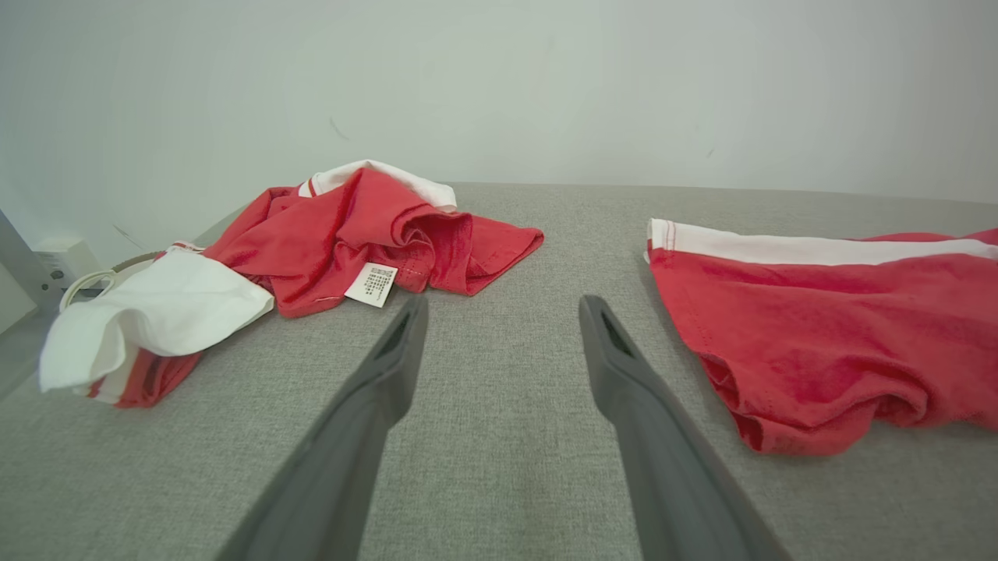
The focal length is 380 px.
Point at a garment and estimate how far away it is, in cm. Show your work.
Location: (299, 242)
Edges: (205, 256), (492, 220)
Apparent span = √((492 - 205)² + (256 - 220)²) = 289 px
Physical span ≈ 19.1 cm
Distance from the camera = focal length · physical span / apparent span = 380 · 19.1 / 289 = 25.1 cm
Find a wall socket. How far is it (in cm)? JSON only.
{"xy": [71, 269], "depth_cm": 61.9}
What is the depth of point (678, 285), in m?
0.224
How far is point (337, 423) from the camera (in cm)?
6.8
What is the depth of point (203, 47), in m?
0.492
